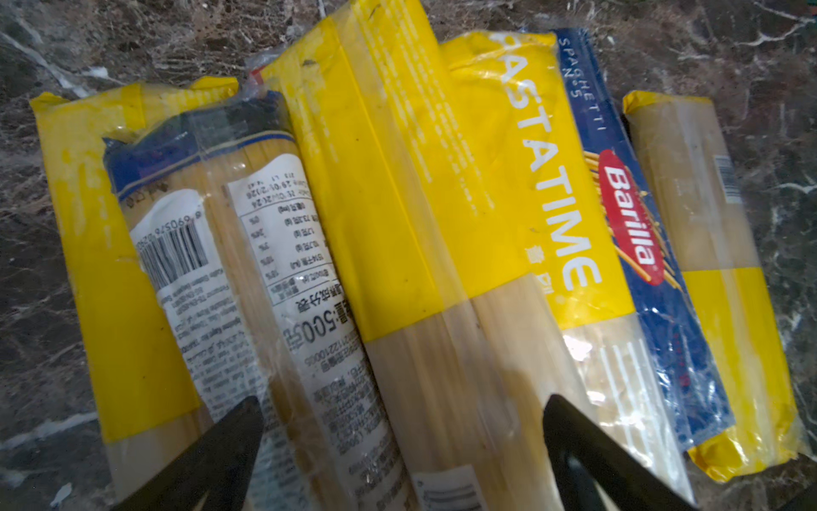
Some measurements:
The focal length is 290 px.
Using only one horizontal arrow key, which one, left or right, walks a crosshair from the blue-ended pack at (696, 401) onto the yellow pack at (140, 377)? left
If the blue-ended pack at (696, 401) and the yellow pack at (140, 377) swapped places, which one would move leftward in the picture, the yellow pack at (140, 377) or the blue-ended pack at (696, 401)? the blue-ended pack
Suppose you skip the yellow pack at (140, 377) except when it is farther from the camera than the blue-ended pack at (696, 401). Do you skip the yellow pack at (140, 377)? yes
